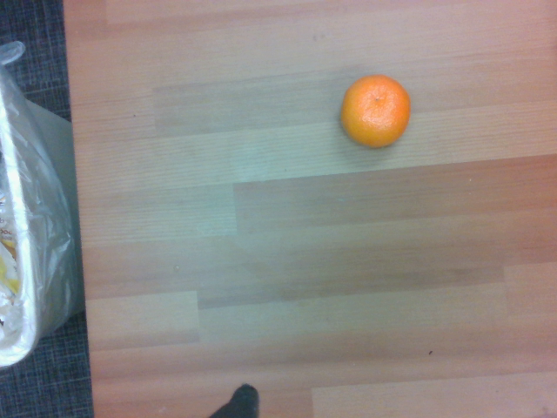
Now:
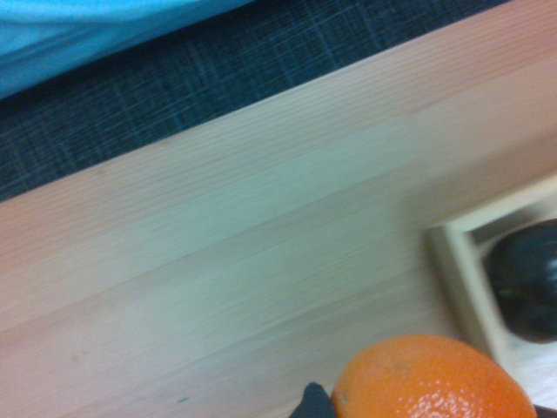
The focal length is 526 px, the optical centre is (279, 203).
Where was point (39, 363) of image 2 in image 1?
[284, 35]
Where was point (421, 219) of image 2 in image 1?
out of view
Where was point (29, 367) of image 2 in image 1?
[277, 35]
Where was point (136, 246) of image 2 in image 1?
out of view
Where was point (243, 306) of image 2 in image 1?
[421, 37]
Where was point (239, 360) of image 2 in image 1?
[408, 70]
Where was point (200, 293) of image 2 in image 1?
[396, 21]
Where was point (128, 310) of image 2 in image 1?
[347, 18]
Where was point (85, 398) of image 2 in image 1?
[306, 64]
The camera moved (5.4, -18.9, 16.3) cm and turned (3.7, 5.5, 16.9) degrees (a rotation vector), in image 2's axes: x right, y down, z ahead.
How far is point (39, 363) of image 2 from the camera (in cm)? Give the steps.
Match in image 1: (284, 35)
Lens distortion: small
Without the rotation = (284, 35) rotated by (-3.7, -5.5, -16.9) degrees = (191, 83)
Disparity in y = 83 - 363 = -280 px
Pixels from centre = 83 - 203 = -120 px
Depth = (focal length · move down - pixels from centre · move ahead) / disparity = (526 · (-18.9) - (-120) · 16.3) / (-280) = (-9941.4 - (-1956)) / (-280) = -7985.4 / (-280) = 28.5 cm
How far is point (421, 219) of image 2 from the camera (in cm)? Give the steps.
Match in image 1: out of view, so can't triangulate
Depth by eye ≈ 30.5 cm
